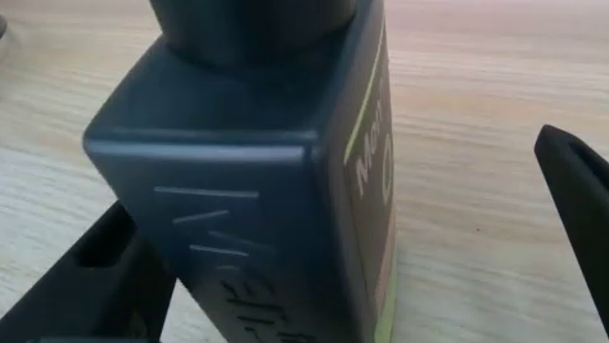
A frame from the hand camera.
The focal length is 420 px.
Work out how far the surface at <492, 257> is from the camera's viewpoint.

It's roughly 15.4cm from the lens.

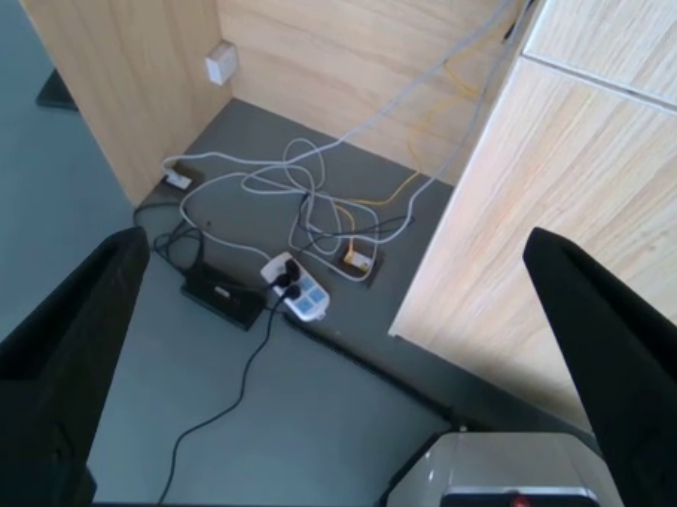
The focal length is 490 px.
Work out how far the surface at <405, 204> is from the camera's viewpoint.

It's roughly 124.2cm from the lens.

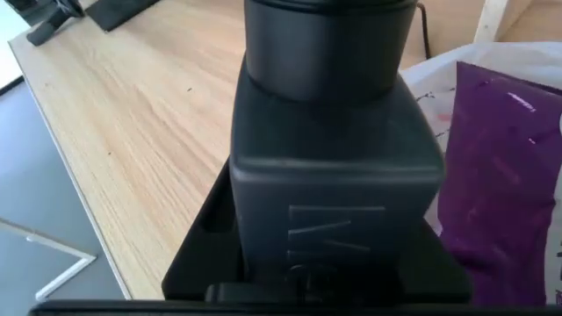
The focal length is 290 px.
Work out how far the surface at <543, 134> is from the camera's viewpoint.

It's roughly 12.8cm from the lens.

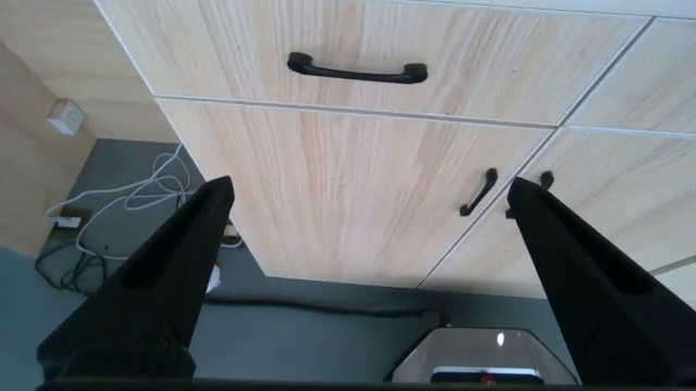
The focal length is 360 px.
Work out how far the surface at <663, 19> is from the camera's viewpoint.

It's roughly 28.4cm from the lens.

